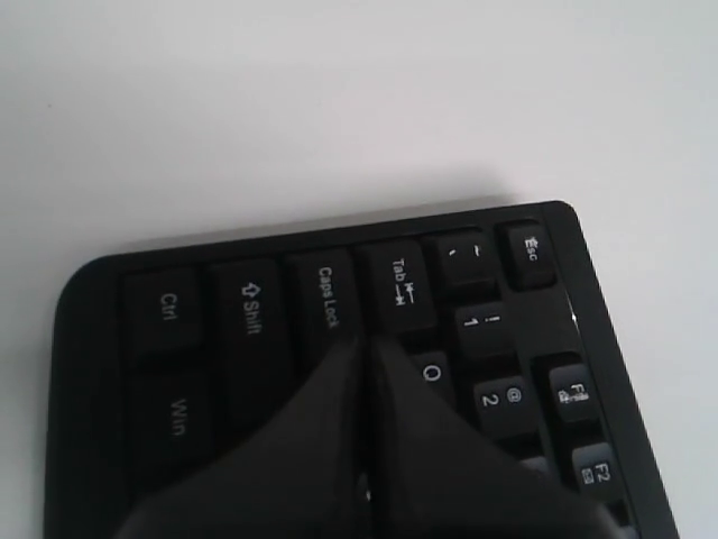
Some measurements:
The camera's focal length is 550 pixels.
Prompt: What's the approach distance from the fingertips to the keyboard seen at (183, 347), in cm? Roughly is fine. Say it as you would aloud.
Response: one centimetre

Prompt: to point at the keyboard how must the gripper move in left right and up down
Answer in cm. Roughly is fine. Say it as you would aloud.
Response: four centimetres to the left, then one centimetre up

